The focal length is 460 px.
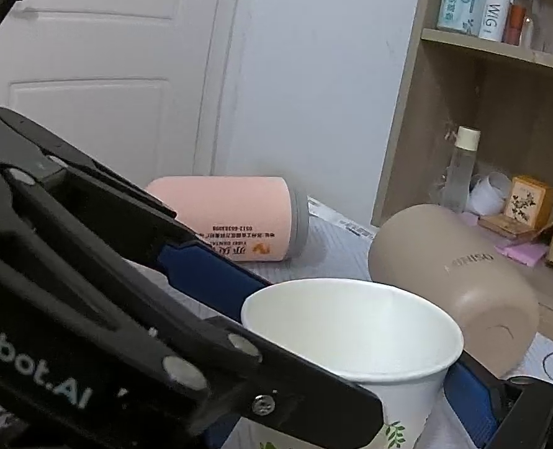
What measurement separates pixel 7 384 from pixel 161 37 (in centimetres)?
136.5

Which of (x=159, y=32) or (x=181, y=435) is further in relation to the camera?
(x=159, y=32)

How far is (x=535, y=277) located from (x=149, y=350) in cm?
65.5

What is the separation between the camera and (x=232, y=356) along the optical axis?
0.264 ft

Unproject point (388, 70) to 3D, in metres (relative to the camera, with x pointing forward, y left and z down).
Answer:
(1.072, -0.264, -0.383)

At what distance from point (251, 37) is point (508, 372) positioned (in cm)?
136.5

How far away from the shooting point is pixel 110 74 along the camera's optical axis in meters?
1.20

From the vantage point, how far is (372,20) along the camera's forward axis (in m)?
1.08

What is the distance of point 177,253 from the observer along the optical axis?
158mm

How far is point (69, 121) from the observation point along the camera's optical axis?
1.17 m

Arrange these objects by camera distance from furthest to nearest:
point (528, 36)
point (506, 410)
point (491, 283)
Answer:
point (528, 36) > point (491, 283) > point (506, 410)

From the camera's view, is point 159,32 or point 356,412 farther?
point 159,32

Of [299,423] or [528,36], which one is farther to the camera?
[528,36]

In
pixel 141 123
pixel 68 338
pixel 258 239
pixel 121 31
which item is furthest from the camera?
pixel 141 123

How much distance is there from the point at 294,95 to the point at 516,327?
3.875 feet

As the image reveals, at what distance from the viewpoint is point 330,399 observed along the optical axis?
9.6cm

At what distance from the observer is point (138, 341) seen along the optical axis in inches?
2.47

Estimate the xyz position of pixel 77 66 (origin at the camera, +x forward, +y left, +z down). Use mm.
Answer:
(1120, 549, -428)

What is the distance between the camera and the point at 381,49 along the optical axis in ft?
3.54

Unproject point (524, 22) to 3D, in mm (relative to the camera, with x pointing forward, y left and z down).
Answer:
(585, -364, -320)

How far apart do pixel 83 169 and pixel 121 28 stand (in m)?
1.20

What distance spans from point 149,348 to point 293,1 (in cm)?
136.7

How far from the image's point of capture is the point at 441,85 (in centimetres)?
71.1
